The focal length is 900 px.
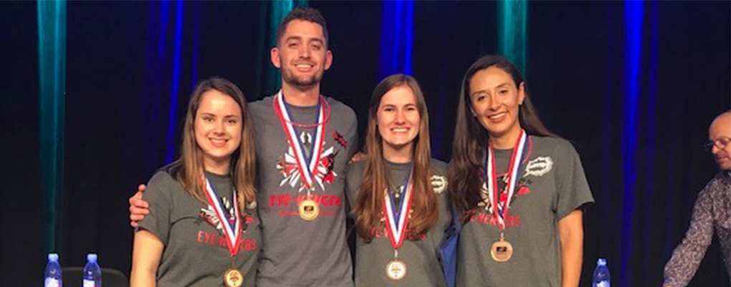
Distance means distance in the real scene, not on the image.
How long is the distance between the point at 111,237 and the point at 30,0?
1481 millimetres

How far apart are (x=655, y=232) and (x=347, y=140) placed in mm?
2342

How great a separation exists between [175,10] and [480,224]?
2.58 metres

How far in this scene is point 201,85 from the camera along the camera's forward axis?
3.64 meters

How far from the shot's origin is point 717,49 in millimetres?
5266

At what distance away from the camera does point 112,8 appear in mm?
5320

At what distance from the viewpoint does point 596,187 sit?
5.30m

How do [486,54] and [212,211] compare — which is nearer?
[212,211]

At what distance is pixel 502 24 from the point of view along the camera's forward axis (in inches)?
210

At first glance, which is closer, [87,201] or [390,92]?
[390,92]

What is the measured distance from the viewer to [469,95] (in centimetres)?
380

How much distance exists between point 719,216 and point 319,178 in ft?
6.74

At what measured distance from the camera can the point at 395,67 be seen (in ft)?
17.4

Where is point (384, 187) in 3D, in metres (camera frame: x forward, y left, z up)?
(3.67, -0.08, -0.18)

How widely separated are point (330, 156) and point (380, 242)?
0.45 meters

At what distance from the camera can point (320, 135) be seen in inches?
151

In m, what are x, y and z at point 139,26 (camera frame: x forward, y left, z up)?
(5.31, 1.34, 0.69)

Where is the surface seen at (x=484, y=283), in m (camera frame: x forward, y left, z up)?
(3.54, -0.47, -0.55)

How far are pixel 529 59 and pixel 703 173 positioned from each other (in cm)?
122

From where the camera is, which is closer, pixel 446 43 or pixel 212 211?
pixel 212 211

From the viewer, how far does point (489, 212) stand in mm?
3629
